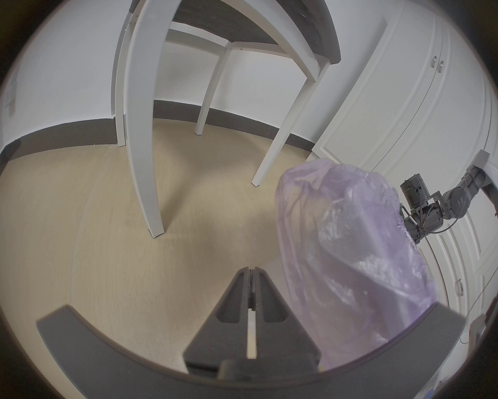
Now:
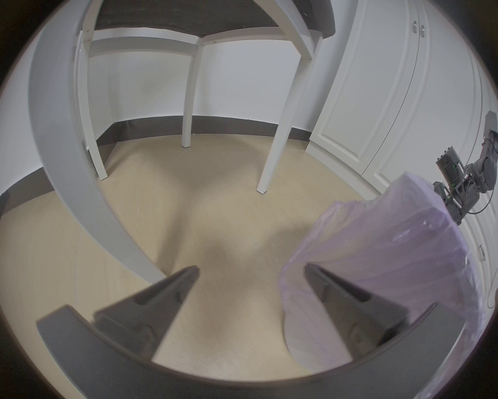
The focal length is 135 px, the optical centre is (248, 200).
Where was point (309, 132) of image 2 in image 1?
[312, 144]
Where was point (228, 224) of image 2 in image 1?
[221, 202]
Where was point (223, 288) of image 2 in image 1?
[206, 249]
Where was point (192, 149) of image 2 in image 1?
[203, 137]
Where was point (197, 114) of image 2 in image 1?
[214, 107]
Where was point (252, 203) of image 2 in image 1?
[245, 191]
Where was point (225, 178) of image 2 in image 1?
[226, 167]
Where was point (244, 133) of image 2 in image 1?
[252, 133]
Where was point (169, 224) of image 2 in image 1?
[173, 192]
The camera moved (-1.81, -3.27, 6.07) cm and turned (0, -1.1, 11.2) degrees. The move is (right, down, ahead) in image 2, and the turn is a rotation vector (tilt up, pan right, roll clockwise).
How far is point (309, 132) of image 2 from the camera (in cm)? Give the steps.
Same point in image 1: (312, 144)
Lens distortion: too large to triangulate
Depth ≈ 104.4 cm
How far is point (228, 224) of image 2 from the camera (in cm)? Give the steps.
Same point in image 1: (221, 202)
Lens distortion: small
Corrected for the turn = (221, 202) rotated by (0, 1.1, -11.2) degrees = (225, 207)
Shift in y = 207 - 224 = -17 px
Pixels from centre = 207 - 200 = 7 px
Depth = (focal length · move down - pixels from centre · move ahead) / shift = (135 · (-3.27) - 7 · 6.07) / (-17) = (-441.45 - 42.49) / (-17) = -483.94 / (-17) = 28.5 cm
